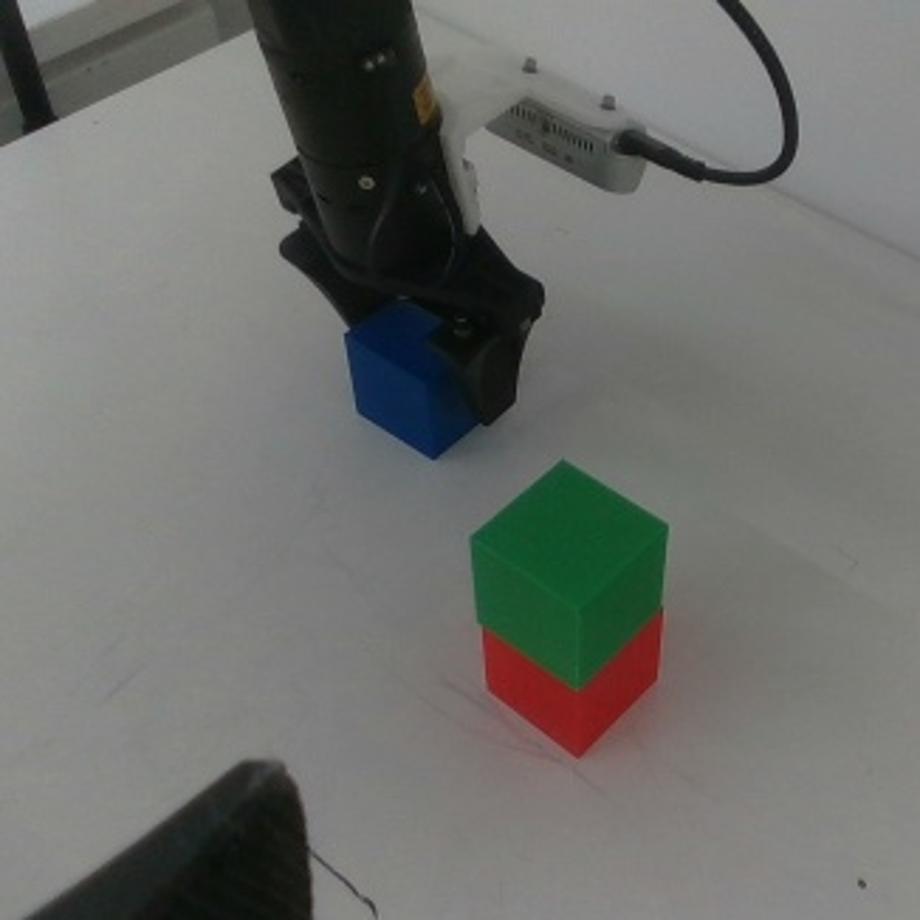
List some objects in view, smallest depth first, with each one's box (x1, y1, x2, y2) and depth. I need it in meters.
- green cube: [471, 460, 669, 689], 0.439 m
- red cube: [483, 610, 663, 756], 0.489 m

